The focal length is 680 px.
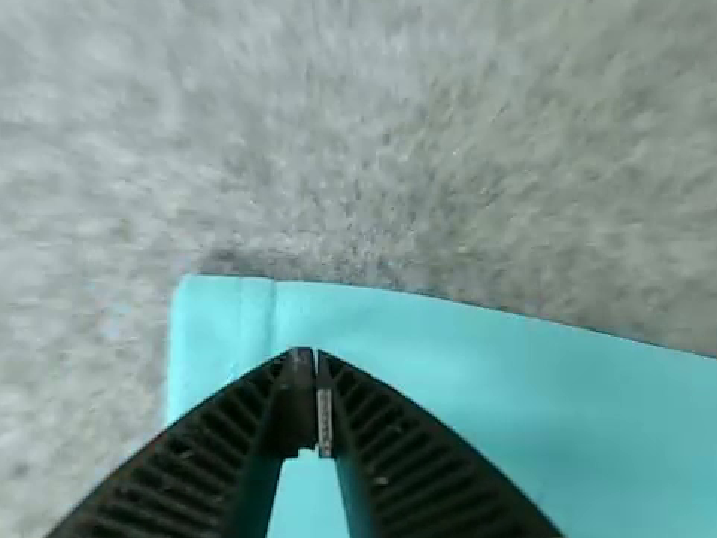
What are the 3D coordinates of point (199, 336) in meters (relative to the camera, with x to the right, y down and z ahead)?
(-0.034, 0.014, 0.145)

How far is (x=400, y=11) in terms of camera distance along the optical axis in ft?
0.427

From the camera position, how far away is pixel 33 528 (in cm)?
15.5

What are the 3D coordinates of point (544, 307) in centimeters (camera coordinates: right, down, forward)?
(4.0, 0.8, 14.8)

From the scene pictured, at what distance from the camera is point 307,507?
0.152 metres

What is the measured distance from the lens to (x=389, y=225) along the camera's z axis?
5.59 inches

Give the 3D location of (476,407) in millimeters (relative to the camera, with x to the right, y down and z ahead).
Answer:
(25, 30, 148)

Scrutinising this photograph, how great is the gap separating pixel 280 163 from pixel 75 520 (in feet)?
0.254

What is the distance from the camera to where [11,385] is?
14.7 cm

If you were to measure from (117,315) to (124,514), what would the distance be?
6.6cm

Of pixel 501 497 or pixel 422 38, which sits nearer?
pixel 501 497

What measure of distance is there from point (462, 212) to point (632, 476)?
70 millimetres

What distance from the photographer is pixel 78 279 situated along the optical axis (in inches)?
5.62

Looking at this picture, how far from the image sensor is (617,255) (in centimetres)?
14.6

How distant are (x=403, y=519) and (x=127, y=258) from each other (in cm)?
8.5

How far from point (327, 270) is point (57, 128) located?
6.1 centimetres

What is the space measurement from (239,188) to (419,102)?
0.133 feet

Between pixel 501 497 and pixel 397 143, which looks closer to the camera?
pixel 501 497

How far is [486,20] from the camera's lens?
13.1 centimetres

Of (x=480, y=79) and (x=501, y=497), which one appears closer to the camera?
(x=501, y=497)

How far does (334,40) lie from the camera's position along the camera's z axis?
5.17 inches
